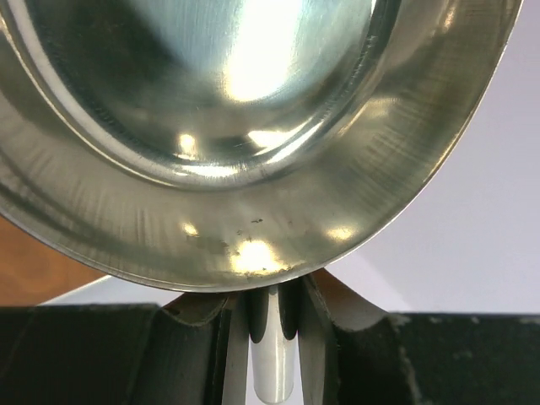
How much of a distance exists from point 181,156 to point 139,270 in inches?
1.55

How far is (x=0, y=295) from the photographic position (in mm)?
388

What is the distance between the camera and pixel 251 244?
9.8 centimetres

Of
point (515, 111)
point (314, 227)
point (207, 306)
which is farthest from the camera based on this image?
point (515, 111)

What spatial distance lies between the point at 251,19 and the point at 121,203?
70 millimetres

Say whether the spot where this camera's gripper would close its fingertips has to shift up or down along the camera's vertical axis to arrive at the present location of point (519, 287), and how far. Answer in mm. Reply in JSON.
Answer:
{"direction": "down", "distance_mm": 91}

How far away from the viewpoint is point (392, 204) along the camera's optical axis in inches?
4.12

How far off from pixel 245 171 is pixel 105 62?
0.174 feet

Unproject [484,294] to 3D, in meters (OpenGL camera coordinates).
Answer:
(0.311, -0.129, -0.490)

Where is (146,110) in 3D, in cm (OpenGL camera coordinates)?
(-4.1, 3.1, -10.5)

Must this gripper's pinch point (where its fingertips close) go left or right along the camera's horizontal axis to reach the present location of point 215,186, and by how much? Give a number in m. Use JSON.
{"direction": "left", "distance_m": 0.018}

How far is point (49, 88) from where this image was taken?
0.091 meters

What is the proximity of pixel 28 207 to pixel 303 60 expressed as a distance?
92 mm

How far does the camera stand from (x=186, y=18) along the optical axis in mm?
101

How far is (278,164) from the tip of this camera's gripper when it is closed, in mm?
48

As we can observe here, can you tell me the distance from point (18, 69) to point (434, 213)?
21.19 inches

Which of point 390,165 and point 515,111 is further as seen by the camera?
point 515,111

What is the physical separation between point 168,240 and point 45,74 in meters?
0.057

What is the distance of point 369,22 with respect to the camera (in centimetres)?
11.0

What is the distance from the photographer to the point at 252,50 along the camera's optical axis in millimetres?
109

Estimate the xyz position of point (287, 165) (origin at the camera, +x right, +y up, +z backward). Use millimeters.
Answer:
(4, 14, -114)

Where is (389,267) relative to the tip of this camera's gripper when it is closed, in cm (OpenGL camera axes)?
(21.7, -9.7, -48.3)

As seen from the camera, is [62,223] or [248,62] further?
[248,62]

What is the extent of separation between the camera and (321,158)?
0.114 m

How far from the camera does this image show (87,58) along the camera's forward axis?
0.096 metres

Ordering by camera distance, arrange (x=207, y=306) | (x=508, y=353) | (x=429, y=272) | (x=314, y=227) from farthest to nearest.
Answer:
(x=429, y=272), (x=314, y=227), (x=207, y=306), (x=508, y=353)

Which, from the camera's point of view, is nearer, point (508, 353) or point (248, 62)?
point (508, 353)
